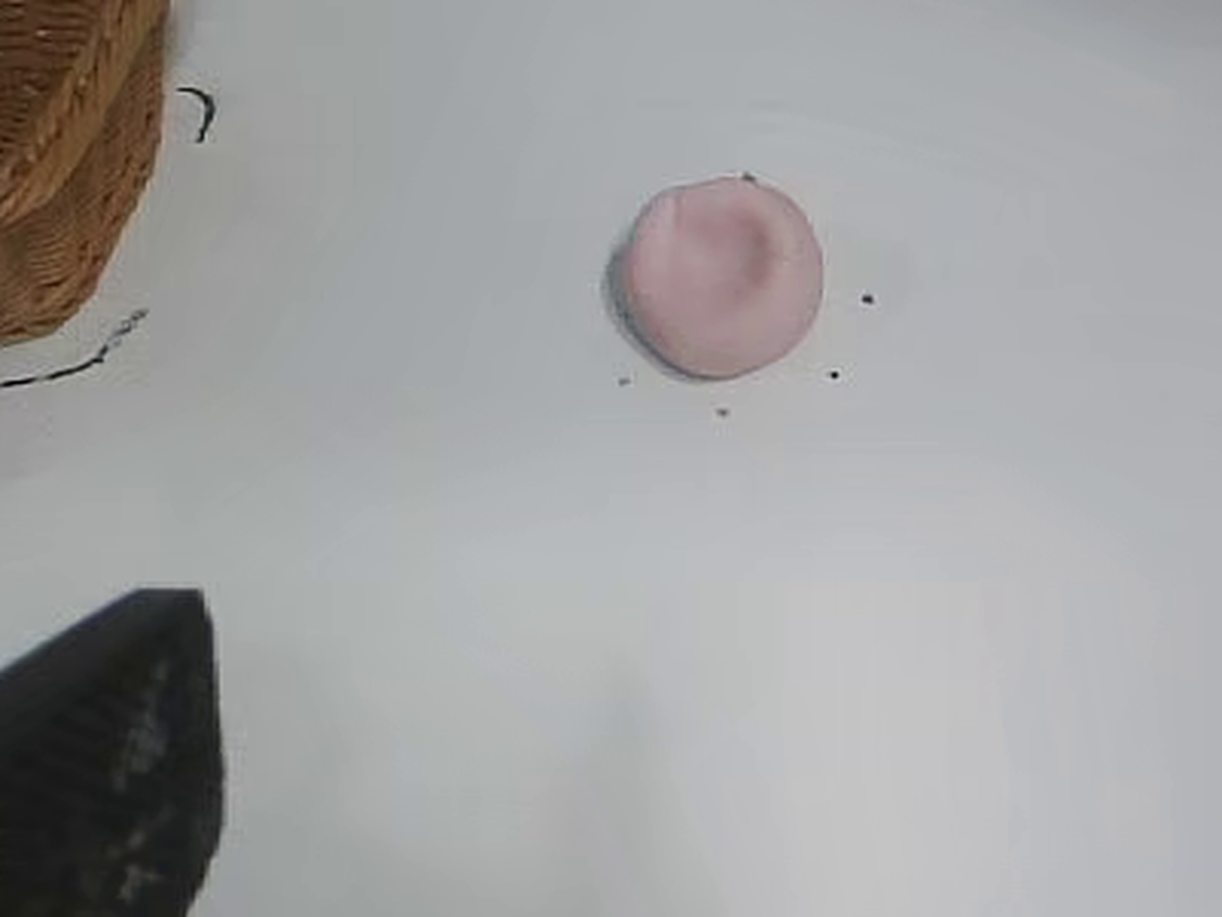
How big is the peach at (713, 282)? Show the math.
True size ~ 6.9 cm
Edge pixels: (645, 352), (793, 203)
Size in pixels = sqrt((793 - 645)**2 + (352 - 203)**2) = 210 px
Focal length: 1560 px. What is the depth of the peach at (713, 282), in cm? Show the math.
Depth = focal length * true size / size in pixels = 1560 * 6.9 / 210 = 51.3 cm
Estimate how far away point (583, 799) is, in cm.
38.0
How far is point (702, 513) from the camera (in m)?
0.445
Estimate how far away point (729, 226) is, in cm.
50.5
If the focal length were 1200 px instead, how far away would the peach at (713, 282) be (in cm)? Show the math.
Depth = focal length * true size / size in pixels = 1200 * 6.9 / 210 = 39.4 cm
